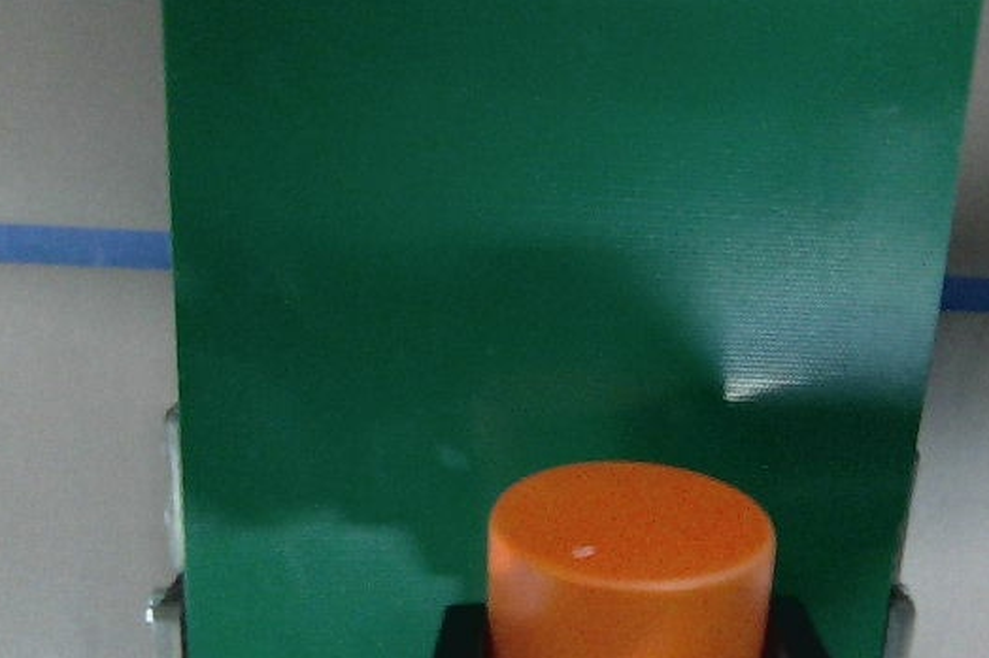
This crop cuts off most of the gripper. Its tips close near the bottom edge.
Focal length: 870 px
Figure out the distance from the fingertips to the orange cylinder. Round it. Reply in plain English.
Around 0.04 m, I'd say.

